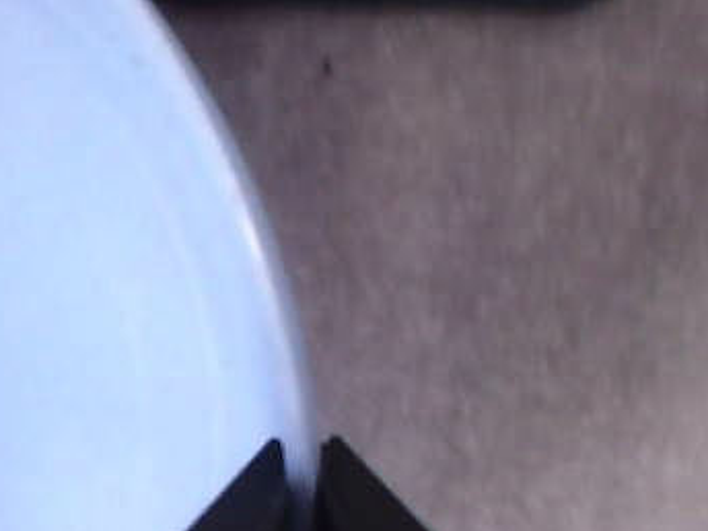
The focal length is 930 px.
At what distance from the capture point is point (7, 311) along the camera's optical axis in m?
0.156

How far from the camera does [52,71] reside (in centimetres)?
13.8

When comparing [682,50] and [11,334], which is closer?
[11,334]

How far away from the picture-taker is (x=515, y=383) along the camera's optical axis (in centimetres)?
24.8

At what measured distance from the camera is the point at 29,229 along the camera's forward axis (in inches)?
5.89

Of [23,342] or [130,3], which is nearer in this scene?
[130,3]

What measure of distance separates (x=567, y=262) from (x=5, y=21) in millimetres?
158

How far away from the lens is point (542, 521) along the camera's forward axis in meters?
0.242

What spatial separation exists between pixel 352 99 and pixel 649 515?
0.450 ft

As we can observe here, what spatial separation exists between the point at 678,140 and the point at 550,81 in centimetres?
3.7

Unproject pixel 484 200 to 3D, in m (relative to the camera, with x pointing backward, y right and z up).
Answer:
(-0.257, 0.036, 0.018)

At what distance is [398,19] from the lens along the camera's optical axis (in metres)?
0.271

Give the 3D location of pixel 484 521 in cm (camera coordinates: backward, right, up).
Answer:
(-24.7, 3.4, -6.7)

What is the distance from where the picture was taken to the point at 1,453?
163 millimetres

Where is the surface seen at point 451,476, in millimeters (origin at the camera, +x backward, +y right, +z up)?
(-251, 26, -56)

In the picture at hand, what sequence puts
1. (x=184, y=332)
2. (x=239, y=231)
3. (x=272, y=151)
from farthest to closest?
1. (x=272, y=151)
2. (x=184, y=332)
3. (x=239, y=231)

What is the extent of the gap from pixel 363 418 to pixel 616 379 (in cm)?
6.9

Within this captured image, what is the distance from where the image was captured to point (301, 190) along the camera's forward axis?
0.908 ft

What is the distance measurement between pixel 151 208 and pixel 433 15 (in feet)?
0.506

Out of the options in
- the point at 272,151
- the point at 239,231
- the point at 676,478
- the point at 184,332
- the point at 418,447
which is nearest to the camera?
the point at 239,231

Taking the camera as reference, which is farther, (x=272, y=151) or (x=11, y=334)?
(x=272, y=151)

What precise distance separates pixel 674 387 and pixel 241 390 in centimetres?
13.7

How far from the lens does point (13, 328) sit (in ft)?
0.513
